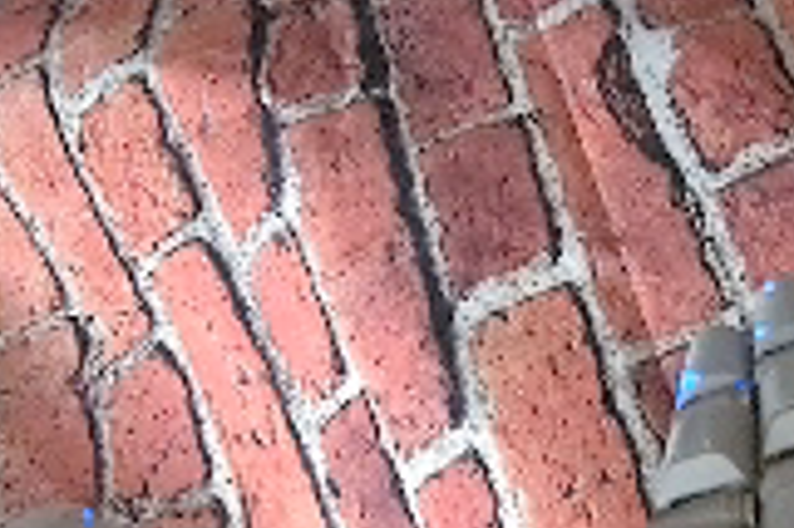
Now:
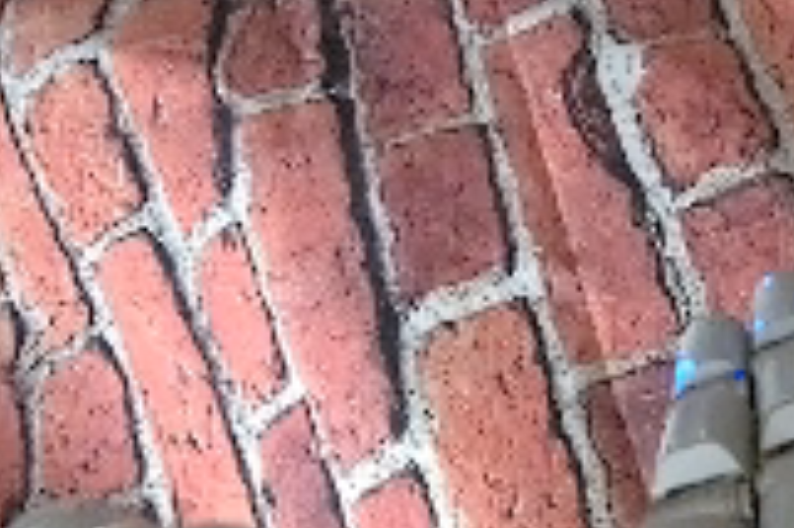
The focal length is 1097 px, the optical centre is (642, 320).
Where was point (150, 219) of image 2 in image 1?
[204, 228]
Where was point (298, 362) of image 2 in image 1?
[356, 357]
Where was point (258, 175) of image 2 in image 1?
[307, 179]
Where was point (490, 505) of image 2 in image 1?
[550, 484]
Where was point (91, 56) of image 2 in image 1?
[138, 73]
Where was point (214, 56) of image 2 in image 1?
[256, 65]
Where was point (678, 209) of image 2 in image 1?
[715, 189]
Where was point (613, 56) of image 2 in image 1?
[645, 42]
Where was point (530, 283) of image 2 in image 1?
[575, 268]
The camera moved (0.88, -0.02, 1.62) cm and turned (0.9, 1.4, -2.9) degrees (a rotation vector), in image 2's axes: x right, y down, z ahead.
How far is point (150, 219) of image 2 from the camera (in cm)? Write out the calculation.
In image 1: (204, 228)
Lens distortion: small, but non-square pixels can throw off triangulation
Estimated depth ~ 60.4 cm
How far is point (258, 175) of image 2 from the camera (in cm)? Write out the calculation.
In image 1: (307, 179)
Lens distortion: small, but non-square pixels can throw off triangulation
Estimated depth ~ 56.7 cm
